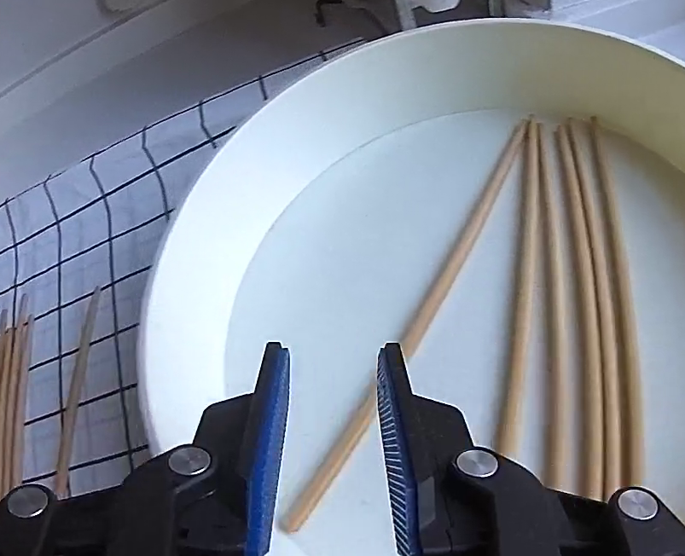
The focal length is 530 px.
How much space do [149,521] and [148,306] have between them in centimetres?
15.0

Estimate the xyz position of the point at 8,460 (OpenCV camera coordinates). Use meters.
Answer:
(-0.210, 0.120, 0.270)

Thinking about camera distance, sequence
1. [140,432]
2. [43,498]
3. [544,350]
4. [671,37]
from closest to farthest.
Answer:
[43,498] < [544,350] < [140,432] < [671,37]

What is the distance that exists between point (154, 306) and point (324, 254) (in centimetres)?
9.5

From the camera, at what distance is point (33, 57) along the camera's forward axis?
0.448 metres

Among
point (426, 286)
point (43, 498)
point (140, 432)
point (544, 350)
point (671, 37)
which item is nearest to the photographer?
point (43, 498)

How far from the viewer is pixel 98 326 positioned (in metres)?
0.312

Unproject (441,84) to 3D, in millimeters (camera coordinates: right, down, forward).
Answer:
(56, -108, 278)

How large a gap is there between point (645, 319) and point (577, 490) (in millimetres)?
83

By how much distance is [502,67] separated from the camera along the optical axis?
0.263 metres

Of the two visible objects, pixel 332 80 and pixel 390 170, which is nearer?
pixel 332 80

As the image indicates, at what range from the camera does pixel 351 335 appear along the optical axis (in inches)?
9.47

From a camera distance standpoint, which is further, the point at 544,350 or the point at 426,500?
the point at 544,350

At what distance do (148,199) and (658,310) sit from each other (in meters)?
0.327

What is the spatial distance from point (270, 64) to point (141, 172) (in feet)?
0.481

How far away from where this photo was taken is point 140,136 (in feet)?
1.166

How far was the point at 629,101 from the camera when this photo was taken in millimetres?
239

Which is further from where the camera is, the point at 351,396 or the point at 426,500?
the point at 351,396

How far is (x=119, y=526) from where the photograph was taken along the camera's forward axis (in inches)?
2.45

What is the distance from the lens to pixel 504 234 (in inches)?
9.70

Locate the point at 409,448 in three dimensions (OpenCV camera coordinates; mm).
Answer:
(11, 29, 84)

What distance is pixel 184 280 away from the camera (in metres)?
0.226

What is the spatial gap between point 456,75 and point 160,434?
0.769 ft
